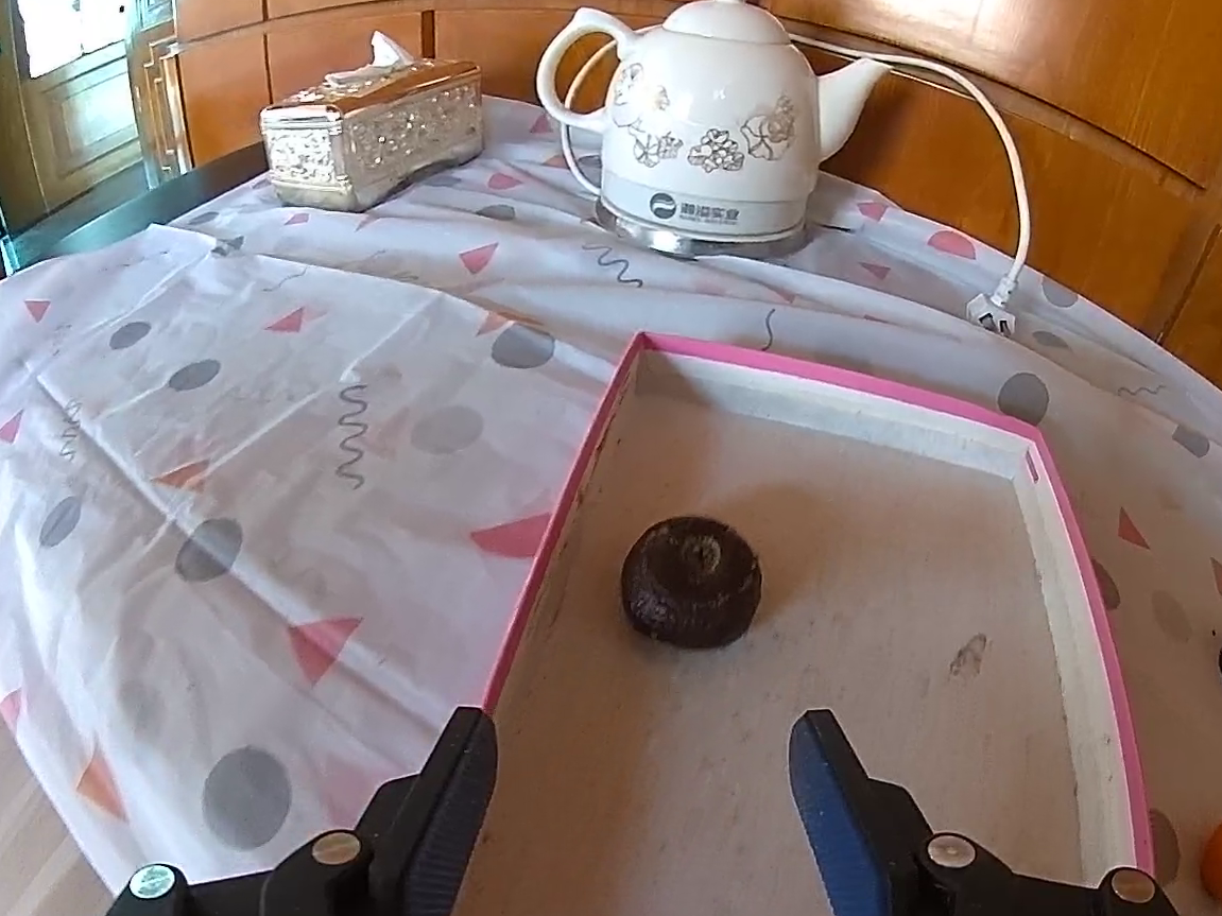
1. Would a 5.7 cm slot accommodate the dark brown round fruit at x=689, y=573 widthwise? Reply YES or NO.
YES
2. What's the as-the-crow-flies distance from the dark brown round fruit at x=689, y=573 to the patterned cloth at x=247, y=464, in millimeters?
approx. 194 mm
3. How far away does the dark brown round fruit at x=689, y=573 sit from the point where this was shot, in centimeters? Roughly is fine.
approx. 19 cm
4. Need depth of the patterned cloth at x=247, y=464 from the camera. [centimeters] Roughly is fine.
approx. 24 cm
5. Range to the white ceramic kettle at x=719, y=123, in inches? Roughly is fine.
approx. 13 in
